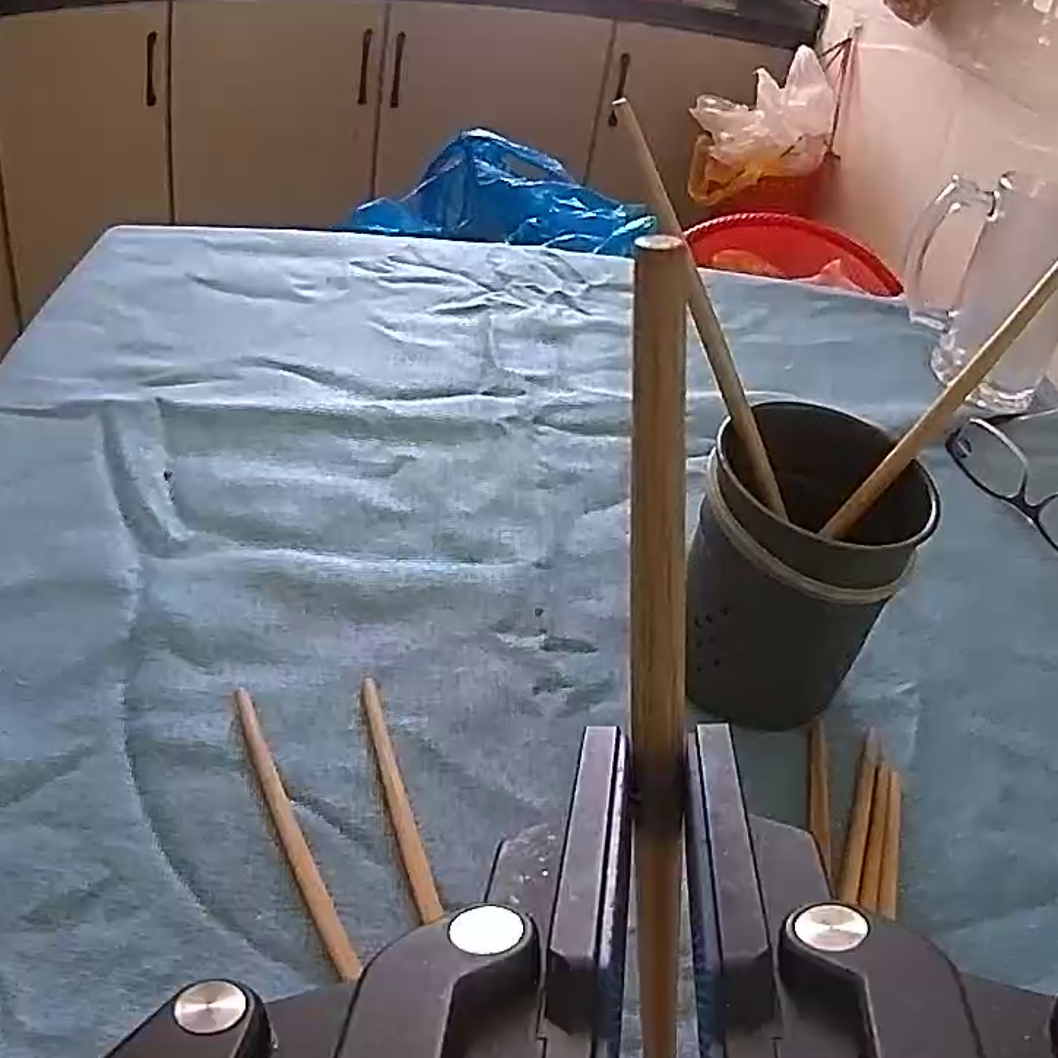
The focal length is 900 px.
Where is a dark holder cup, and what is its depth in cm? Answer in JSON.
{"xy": [782, 604], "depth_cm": 29.6}
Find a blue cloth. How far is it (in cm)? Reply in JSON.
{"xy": [287, 465], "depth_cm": 39.2}
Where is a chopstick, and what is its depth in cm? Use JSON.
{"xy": [271, 782], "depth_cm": 27.0}
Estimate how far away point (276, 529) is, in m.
0.360
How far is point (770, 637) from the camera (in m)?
0.308
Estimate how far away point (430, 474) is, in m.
0.411
